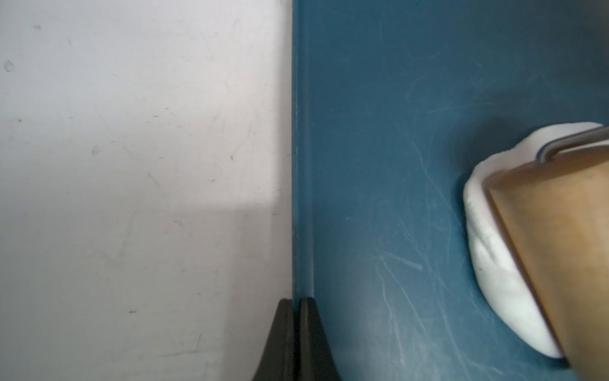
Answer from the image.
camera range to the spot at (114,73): 10.7 centimetres
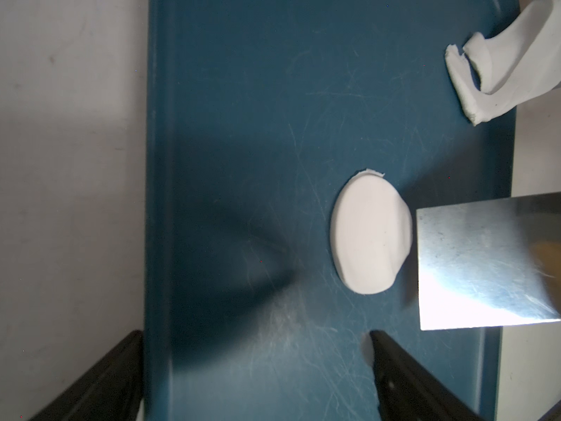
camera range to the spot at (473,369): 21.3 centimetres
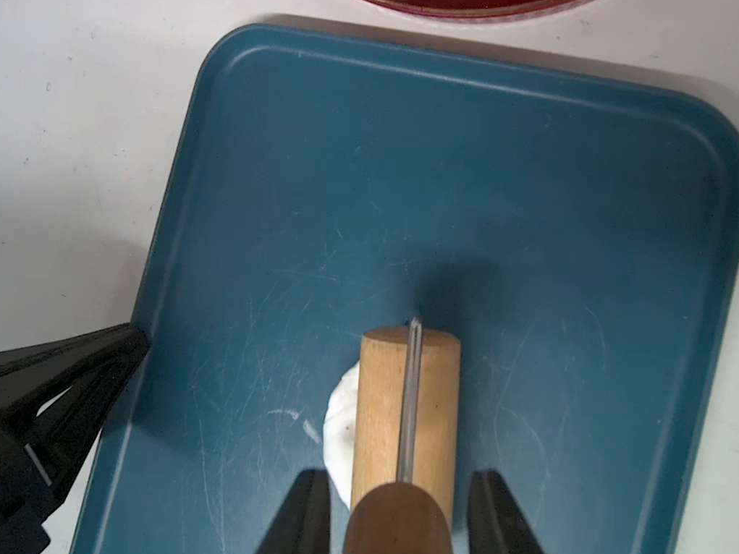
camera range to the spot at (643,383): 19.7 centimetres
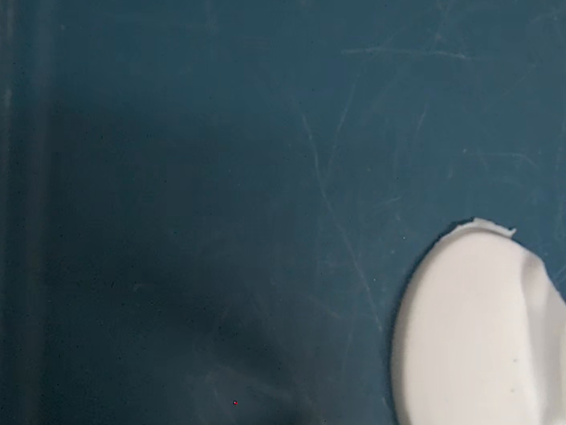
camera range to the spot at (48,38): 9.7 centimetres
